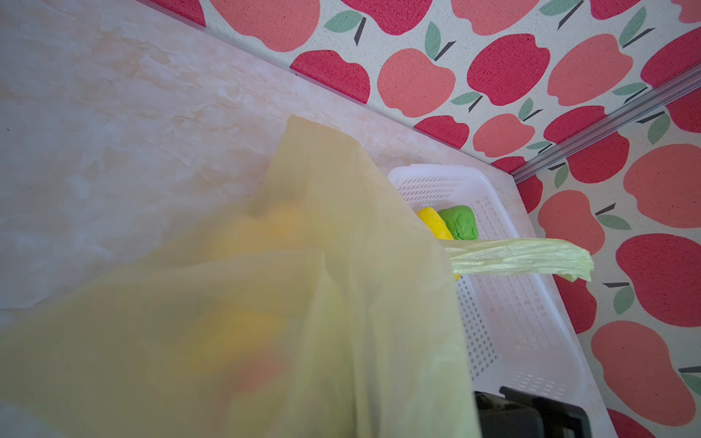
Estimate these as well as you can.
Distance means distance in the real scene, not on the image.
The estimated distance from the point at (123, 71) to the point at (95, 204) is 17.6 cm.
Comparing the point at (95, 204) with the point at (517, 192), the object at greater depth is the point at (517, 192).
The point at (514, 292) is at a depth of 45.2 cm.
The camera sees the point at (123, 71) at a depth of 31.0 cm.
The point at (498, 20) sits 45.7 cm from the camera.
